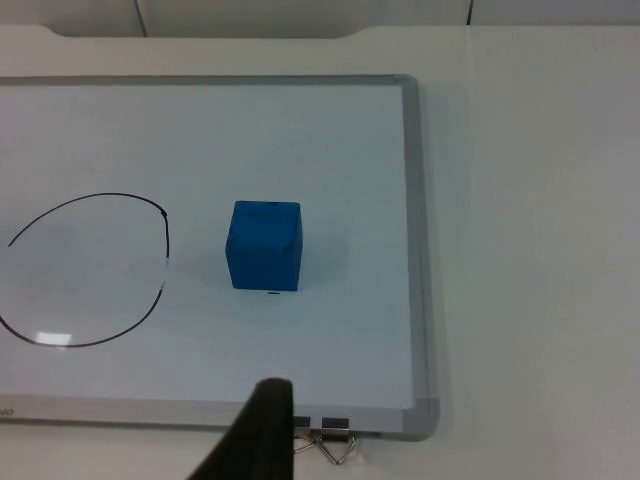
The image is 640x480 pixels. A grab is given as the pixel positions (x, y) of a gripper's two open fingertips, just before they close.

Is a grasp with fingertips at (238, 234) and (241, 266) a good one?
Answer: No

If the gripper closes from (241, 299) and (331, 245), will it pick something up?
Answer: No

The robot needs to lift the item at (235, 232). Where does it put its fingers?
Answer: [[221, 247], [314, 252]]

